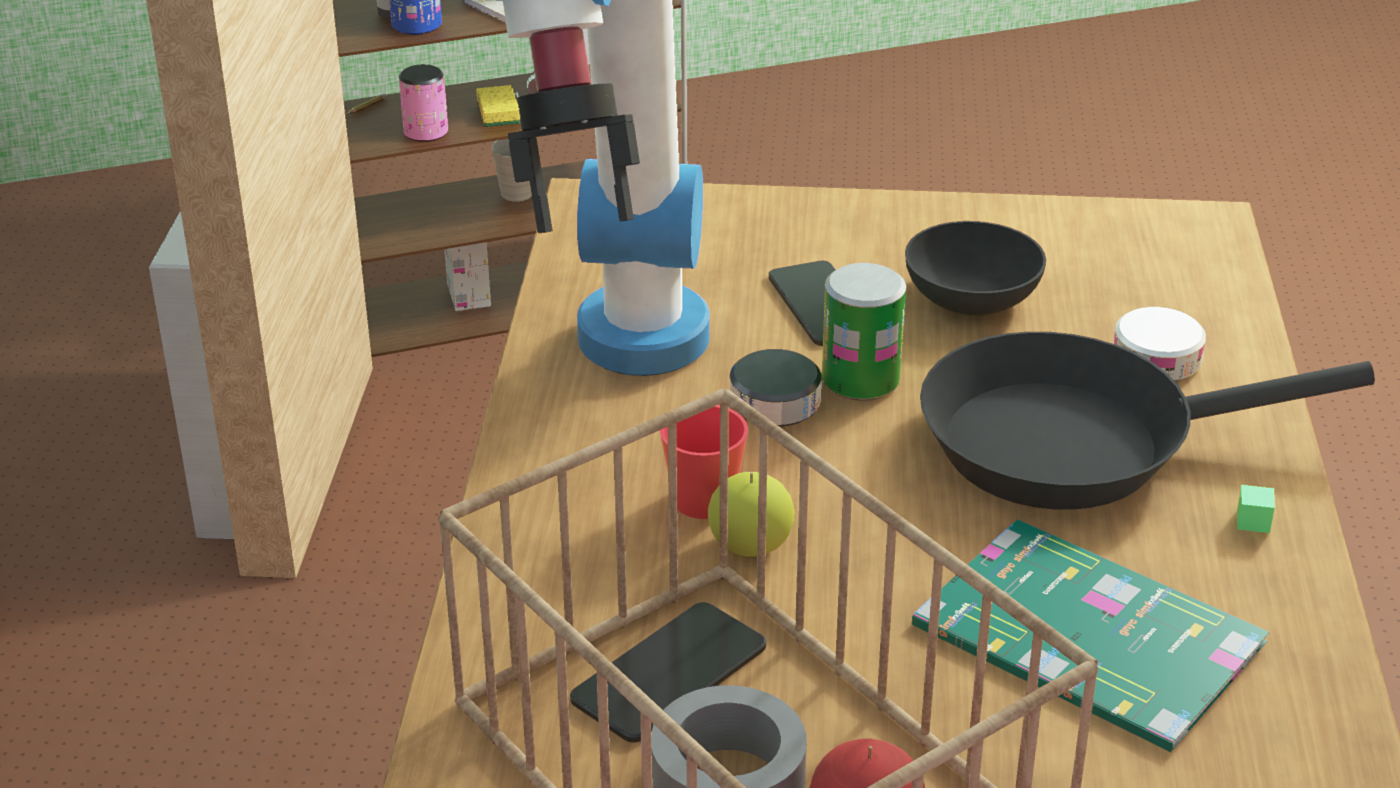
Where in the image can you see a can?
(863, 331)

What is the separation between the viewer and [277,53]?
2.954 metres

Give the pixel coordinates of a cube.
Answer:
[1255, 509]

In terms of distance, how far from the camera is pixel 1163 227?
2.231 m

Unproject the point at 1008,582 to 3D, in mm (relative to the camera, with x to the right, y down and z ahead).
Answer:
(254, 155, 1734)

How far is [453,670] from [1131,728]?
518mm

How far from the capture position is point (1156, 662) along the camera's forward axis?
1.653 m

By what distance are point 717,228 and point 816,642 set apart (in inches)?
26.66

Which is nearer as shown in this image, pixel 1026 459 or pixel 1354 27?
pixel 1026 459

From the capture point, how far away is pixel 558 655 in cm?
143.9

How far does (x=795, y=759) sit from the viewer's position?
59.55 inches

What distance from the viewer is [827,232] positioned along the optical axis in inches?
87.55

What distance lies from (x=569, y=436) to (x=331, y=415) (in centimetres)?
151.2

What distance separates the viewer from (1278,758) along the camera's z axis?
5.183 ft

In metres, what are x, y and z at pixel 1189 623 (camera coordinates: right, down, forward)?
(0.393, 0.184, 1.691)

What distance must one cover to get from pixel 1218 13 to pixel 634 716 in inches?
143.55

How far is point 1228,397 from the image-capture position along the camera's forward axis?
188.4cm

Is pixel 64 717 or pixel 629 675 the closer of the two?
pixel 629 675
